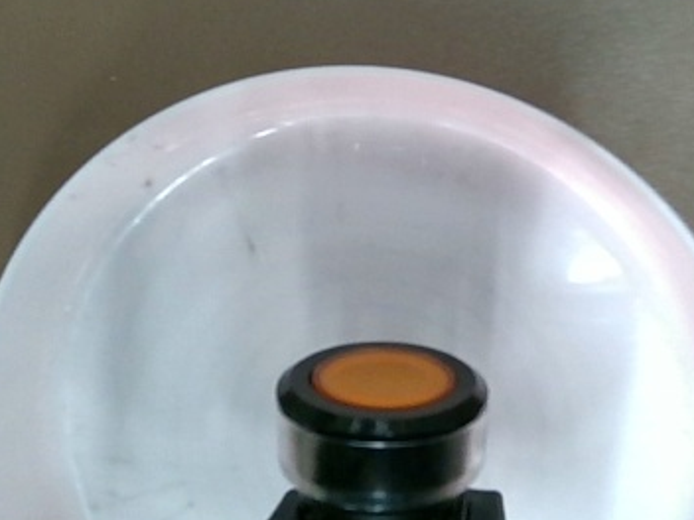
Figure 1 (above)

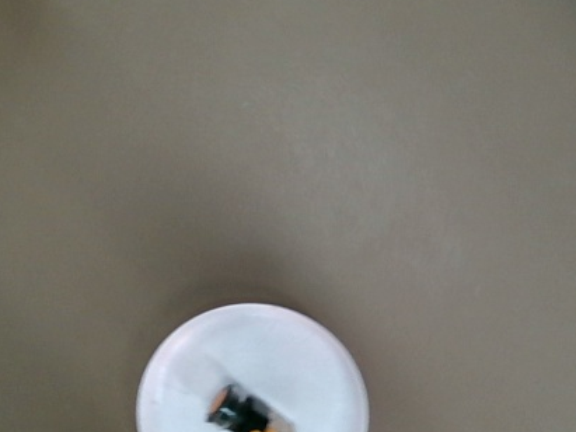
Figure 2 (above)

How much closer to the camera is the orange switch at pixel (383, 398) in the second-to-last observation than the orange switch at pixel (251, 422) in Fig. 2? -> 27.9 centimetres
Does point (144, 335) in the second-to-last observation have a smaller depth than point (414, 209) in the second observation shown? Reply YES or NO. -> YES
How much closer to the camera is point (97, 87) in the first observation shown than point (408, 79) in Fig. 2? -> 24.9 centimetres
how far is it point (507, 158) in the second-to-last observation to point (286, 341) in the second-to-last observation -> 6.9 centimetres
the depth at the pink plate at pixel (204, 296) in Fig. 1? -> 19.1 centimetres
